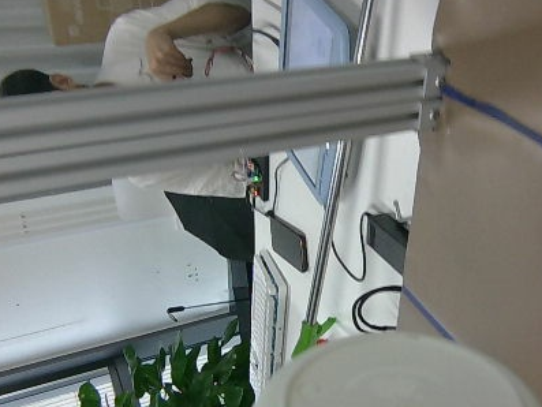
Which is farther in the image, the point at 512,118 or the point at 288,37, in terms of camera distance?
the point at 288,37

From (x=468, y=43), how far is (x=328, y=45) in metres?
0.354

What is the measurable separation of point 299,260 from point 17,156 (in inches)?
30.09

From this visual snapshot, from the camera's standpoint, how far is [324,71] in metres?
0.518

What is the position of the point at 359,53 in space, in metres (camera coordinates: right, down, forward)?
(0.109, -0.184, 0.782)

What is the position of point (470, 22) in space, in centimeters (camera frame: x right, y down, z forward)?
(16.5, -15.0, 51.9)

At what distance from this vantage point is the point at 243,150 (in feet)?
1.672

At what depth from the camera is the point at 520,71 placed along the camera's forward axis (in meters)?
0.476

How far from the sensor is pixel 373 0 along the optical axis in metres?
0.744

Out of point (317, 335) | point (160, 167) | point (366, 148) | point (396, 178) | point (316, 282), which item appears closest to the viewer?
point (160, 167)

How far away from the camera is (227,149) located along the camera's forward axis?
1.653 feet

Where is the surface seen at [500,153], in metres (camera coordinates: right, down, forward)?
(0.190, -0.042, 0.514)

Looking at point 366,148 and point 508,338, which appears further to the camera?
point 366,148

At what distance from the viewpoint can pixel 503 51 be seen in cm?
49.0

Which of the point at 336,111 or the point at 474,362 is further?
the point at 336,111

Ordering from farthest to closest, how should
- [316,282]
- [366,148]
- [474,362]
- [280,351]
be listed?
[280,351] → [316,282] → [366,148] → [474,362]

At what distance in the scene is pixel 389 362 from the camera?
12.6 centimetres

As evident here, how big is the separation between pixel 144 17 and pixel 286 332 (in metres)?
0.791

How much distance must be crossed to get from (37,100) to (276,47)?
2.300 ft

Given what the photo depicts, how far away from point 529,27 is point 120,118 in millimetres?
305

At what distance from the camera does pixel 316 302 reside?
0.984 m

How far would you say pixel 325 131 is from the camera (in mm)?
532

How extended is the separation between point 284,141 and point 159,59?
3.032 feet
